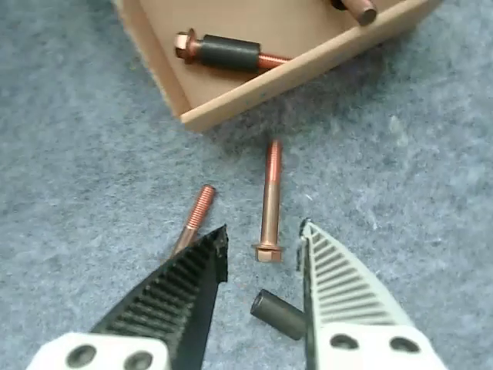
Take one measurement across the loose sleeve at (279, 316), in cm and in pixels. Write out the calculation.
Real span ≈ 1.7 cm
Edges: (273, 327), (288, 303)
Span in pixels = sqrt((288 - 273)^2 + (327 - 303)^2) = 28 px
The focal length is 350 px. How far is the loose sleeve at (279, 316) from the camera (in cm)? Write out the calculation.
Depth = focal length * real span / span in pixels = 350 * 1.7 / 28 = 21.2 cm
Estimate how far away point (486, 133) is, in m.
0.212
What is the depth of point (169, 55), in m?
0.223
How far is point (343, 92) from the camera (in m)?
0.217
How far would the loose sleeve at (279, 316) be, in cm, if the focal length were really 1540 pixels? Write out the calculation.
Depth = focal length * real span / span in pixels = 1540 * 1.7 / 28 = 93.5 cm
